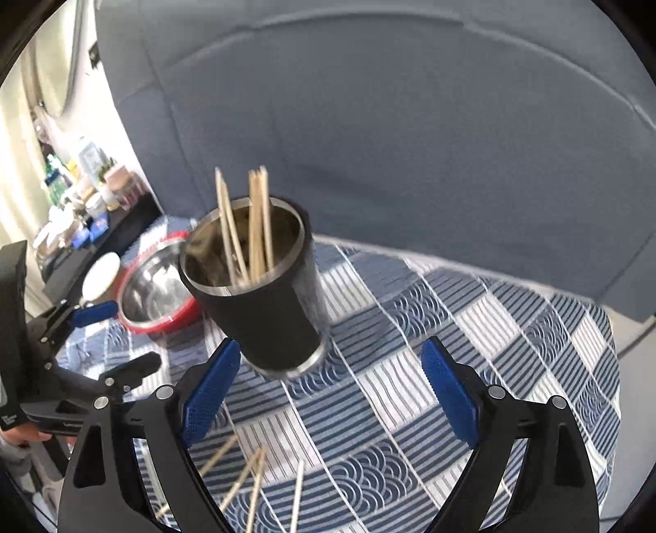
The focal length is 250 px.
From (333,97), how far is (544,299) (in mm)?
397

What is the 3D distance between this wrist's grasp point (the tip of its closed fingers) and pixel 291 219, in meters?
0.110

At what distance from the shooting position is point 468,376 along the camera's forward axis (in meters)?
0.078

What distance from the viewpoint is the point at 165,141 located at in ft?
1.089

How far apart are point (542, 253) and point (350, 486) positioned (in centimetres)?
36.9

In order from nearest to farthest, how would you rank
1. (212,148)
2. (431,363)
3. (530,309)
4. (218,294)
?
(431,363)
(218,294)
(530,309)
(212,148)

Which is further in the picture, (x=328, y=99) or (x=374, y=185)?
(x=374, y=185)

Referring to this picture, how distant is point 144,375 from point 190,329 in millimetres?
189

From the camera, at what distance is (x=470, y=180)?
23.3 centimetres

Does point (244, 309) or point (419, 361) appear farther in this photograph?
point (419, 361)

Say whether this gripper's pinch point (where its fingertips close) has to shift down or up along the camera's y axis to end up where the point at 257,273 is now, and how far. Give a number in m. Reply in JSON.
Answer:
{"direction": "up", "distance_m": 0.036}

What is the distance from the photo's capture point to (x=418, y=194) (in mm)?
275

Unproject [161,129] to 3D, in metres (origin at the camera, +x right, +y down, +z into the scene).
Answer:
(-0.284, -0.246, 0.312)

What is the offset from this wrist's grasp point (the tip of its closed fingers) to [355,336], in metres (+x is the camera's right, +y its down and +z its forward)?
(0.033, 0.039, 0.165)

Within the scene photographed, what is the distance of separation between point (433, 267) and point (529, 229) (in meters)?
0.152

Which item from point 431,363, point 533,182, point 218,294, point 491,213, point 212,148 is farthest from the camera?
point 212,148

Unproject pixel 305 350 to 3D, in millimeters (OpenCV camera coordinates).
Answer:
(-22, 77, 242)

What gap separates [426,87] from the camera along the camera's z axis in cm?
17.6

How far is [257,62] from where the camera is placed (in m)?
0.199

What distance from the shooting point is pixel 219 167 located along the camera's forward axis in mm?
346

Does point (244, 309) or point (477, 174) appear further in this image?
point (477, 174)

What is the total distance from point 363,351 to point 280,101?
0.304m

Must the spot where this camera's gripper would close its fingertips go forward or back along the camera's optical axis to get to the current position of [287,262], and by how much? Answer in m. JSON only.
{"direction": "forward", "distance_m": 0.031}

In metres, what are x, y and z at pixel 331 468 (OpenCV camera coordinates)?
(0.004, 0.196, 0.198)

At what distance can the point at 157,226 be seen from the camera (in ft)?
1.595

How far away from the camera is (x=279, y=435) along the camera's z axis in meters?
0.225

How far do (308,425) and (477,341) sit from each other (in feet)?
0.733
